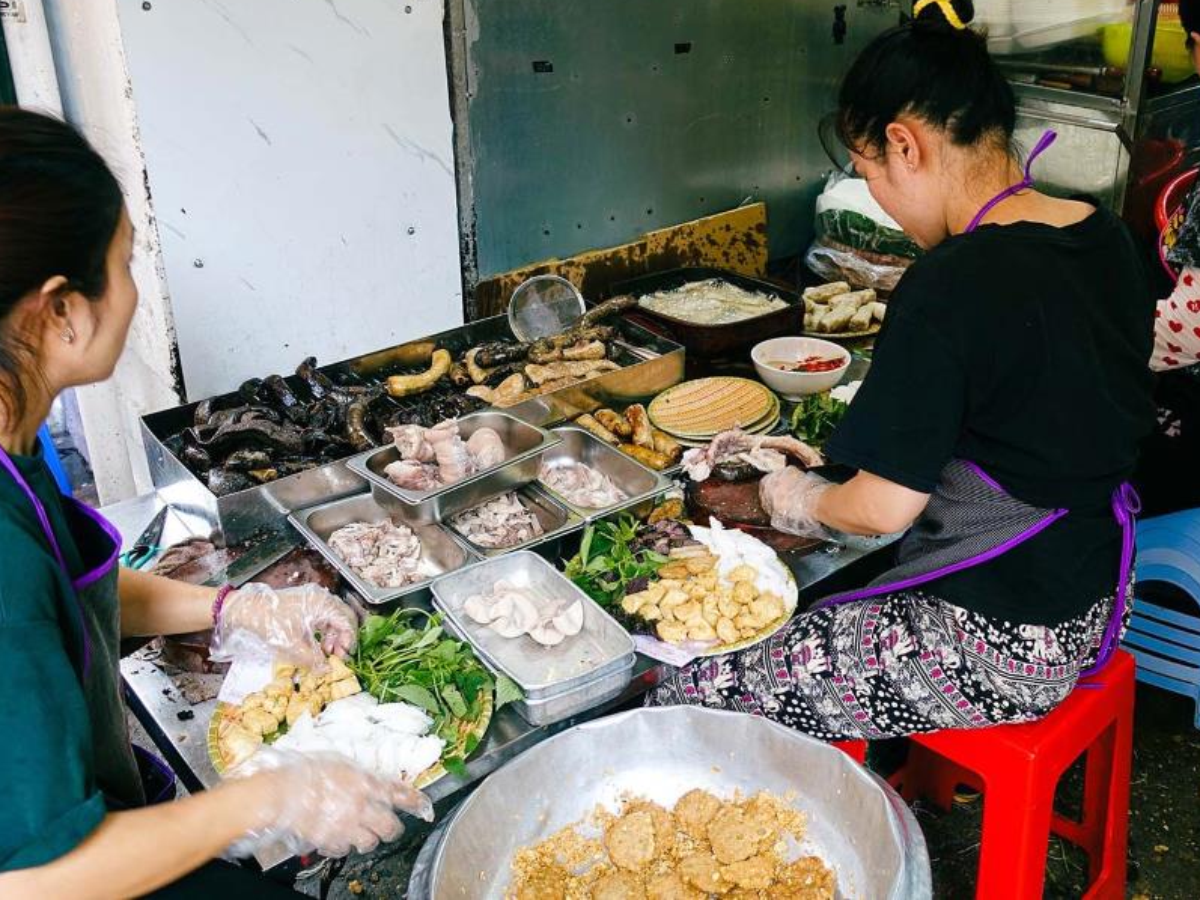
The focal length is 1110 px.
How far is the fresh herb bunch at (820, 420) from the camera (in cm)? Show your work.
Opposite edges: (830, 393), (804, 442)
True size ≈ 16.7 cm
Size in the image = √((830 - 804)² + (442 - 393)²) = 55 px
Distance from the camera = focal length × true size / size in the image = 1110 × 16.7 / 55 = 337.0 cm
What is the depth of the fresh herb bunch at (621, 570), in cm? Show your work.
Opposite edges: (647, 527), (585, 593)
True size ≈ 20.6 cm
Size in the image = √((647 - 585)² + (593 - 527)²) = 91 px
Distance from the camera = focal length × true size / size in the image = 1110 × 20.6 / 91 = 251.3 cm
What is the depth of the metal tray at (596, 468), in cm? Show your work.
Opposite edges: (550, 430), (662, 493)
True size ≈ 34.1 cm
Size in the image = √((662 - 550)² + (493 - 430)²) = 129 px
Distance from the camera = focal length × true size / size in the image = 1110 × 34.1 / 129 = 293.4 cm
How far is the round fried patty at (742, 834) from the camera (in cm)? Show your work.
Opposite edges: (707, 832), (769, 832)
True size ≈ 11.9 cm
Size in the image = 769 - 707 = 62 px
Distance from the camera = focal length × true size / size in the image = 1110 × 11.9 / 62 = 213.0 cm
